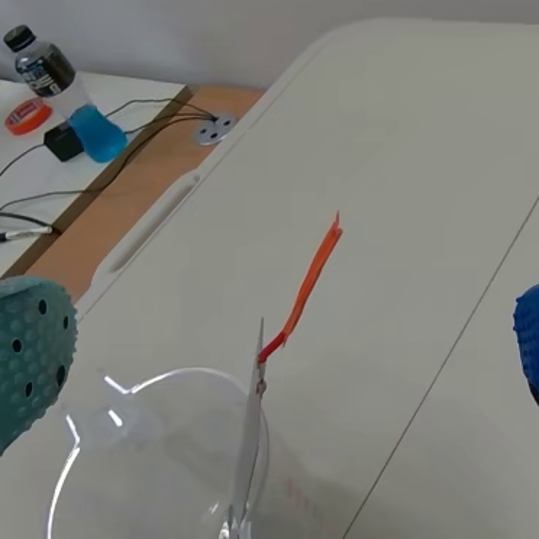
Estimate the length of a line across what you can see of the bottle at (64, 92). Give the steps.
True span ~ 5.9 cm
Edges: (51, 103), (80, 79)
Span in the image = sqrt((80 - 51)**2 + (103 - 79)**2) = 38 px
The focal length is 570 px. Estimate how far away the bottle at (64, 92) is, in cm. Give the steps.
Depth = focal length * true span / span in the image = 570 * 5.9 / 38 = 88.5 cm
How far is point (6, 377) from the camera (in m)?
0.096
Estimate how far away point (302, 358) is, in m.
0.330
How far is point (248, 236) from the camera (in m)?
0.403
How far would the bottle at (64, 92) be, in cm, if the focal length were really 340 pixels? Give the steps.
Depth = focal length * true span / span in the image = 340 * 5.9 / 38 = 52.8 cm
